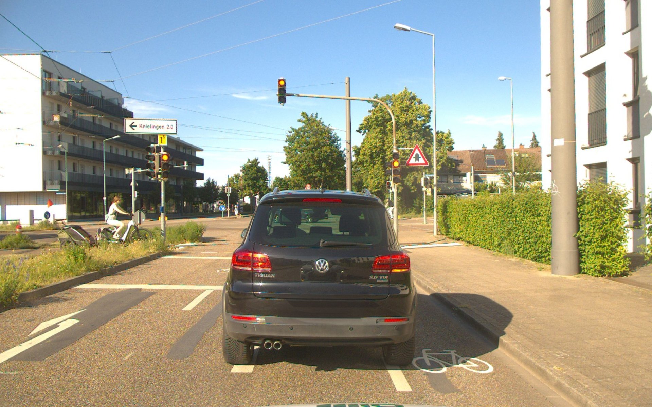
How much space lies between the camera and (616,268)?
10.5 meters

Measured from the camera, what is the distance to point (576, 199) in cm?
1076

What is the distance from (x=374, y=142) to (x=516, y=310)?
137 ft

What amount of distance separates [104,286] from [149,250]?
19.0 ft

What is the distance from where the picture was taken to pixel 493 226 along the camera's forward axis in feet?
52.9

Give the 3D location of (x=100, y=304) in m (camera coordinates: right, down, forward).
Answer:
(-3.51, 1.52, 8.33)

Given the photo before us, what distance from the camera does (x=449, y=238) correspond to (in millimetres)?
21474

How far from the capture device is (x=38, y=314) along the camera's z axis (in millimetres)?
7528

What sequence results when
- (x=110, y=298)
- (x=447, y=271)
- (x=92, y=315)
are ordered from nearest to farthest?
(x=92, y=315), (x=110, y=298), (x=447, y=271)

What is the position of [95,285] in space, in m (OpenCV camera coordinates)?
(-4.38, 1.50, 10.17)

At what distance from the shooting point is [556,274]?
10.8 m

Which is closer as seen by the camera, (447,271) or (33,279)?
(33,279)

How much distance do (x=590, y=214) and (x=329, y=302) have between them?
783 centimetres

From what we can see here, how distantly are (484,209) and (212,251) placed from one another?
8711mm

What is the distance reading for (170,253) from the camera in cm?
1653

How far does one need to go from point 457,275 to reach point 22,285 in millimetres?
7917

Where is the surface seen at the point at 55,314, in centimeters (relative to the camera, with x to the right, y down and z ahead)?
(-376, 149, 748)

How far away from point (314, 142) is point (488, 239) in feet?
167

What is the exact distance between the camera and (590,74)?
17.8 m

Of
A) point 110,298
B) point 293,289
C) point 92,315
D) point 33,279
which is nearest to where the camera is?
point 293,289

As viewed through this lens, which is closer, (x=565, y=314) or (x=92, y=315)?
(x=565, y=314)

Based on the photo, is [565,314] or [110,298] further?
[110,298]

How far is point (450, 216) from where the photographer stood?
69.3 feet
